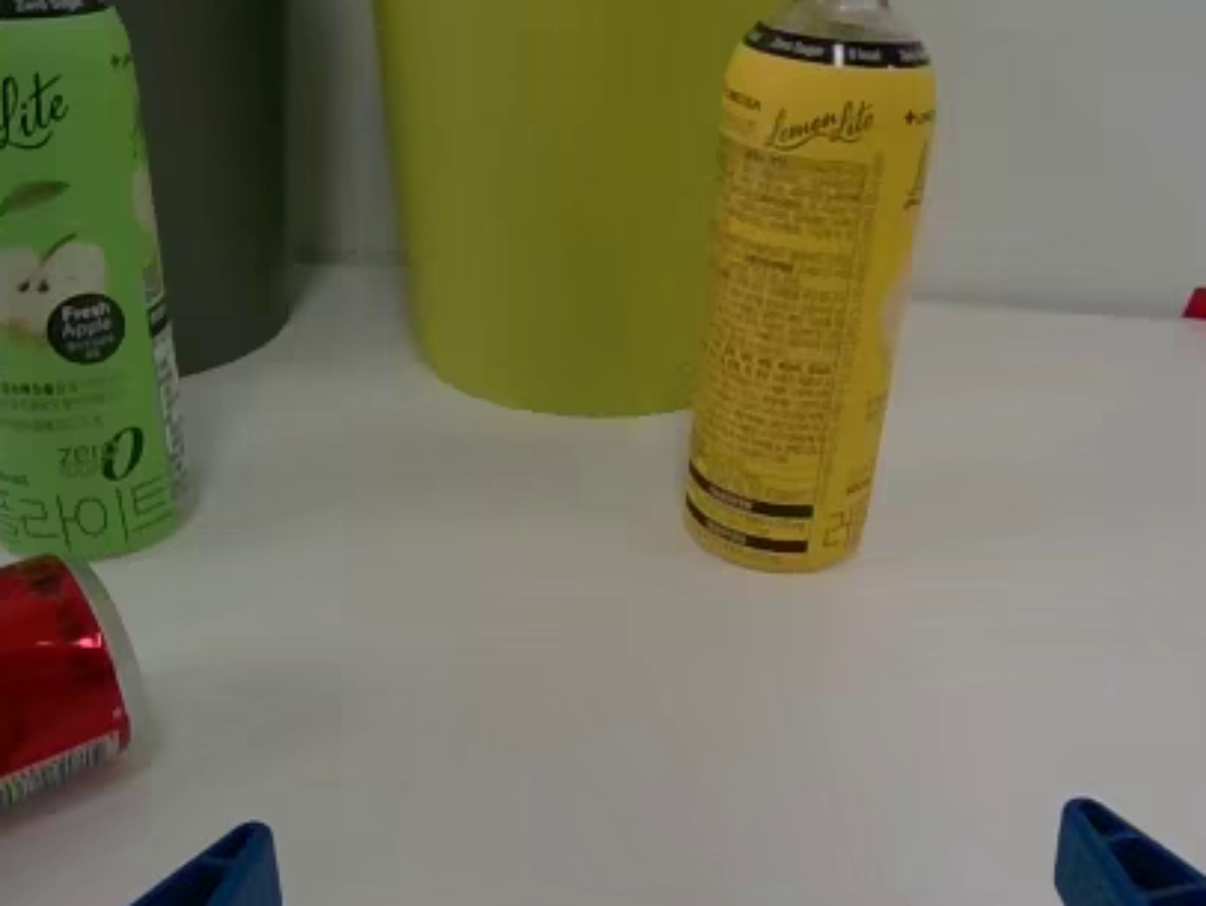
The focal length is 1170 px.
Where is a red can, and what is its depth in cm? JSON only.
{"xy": [34, 690], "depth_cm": 25.7}
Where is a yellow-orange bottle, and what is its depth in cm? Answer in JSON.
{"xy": [809, 233], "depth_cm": 33.0}
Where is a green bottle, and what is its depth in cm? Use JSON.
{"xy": [60, 316], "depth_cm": 32.8}
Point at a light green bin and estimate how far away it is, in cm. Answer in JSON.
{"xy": [583, 78], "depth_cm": 40.9}
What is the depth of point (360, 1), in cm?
55.3
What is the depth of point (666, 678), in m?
0.339
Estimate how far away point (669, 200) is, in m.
0.440
